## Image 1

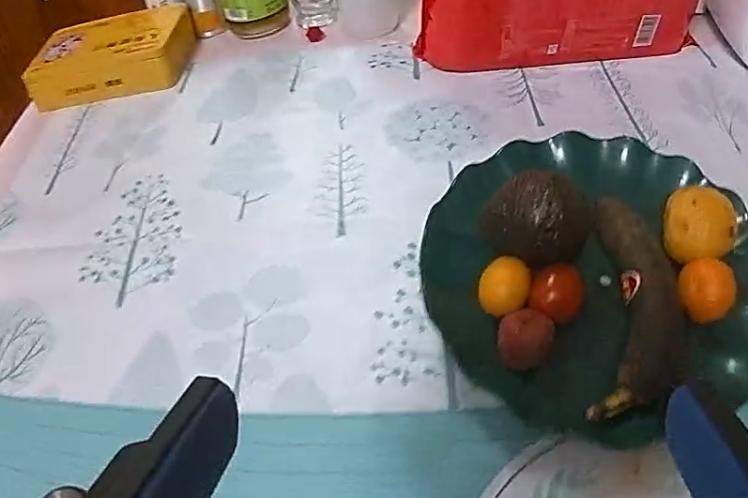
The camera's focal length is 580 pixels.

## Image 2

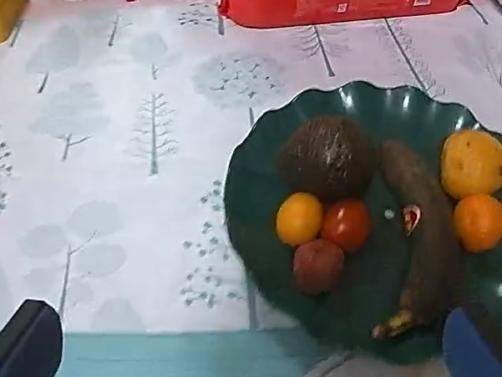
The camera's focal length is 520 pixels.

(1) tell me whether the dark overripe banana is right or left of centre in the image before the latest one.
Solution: right
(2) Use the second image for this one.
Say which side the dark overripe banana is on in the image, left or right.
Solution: right
